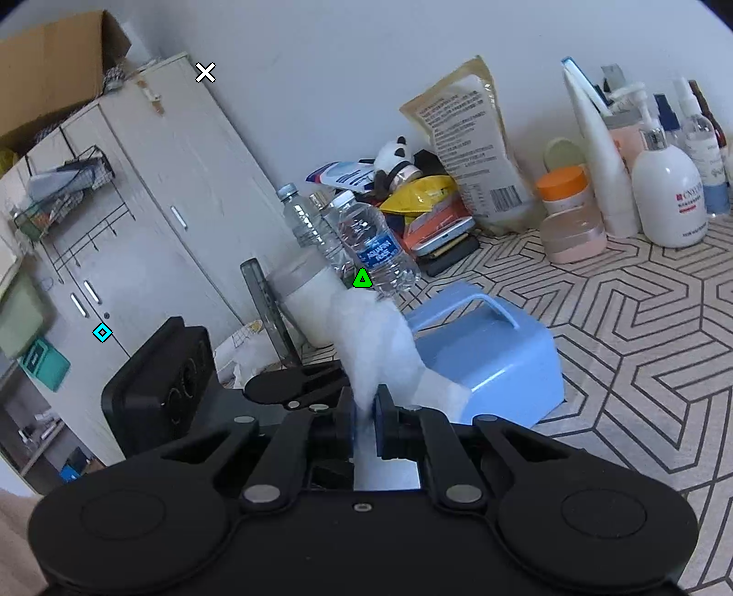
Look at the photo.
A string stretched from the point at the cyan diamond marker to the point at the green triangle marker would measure 87 cm.
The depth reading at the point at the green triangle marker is 52 cm.
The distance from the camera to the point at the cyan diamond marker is 83 cm.
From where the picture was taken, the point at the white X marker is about 89 cm away.
